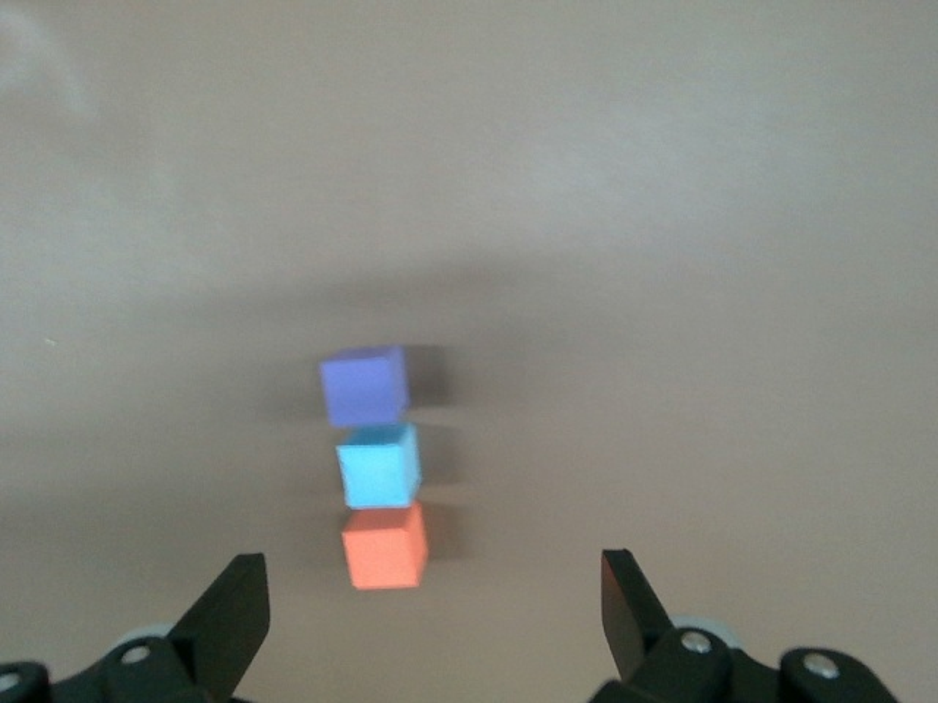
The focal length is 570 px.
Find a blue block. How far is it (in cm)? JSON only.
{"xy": [381, 466], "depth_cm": 52.3}
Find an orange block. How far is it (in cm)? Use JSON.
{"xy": [386, 548], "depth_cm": 54.2}
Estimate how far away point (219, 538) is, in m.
0.631
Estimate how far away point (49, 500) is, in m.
0.643
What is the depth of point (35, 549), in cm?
66.1
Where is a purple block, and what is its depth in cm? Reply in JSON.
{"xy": [364, 385], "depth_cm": 50.4}
